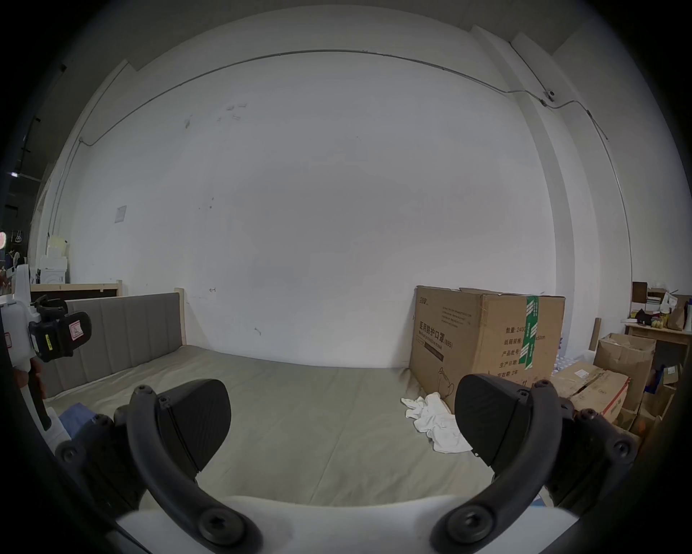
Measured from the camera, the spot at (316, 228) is 44.8 inches away.
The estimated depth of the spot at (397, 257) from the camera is 45.0 inches.
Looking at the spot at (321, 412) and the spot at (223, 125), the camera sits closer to the spot at (321, 412).
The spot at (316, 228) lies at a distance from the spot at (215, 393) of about 44.2 inches.
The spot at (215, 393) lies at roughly 2.8 inches from the camera.
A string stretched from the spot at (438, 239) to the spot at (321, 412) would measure 43.2 inches.
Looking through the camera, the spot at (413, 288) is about 45.1 inches away.
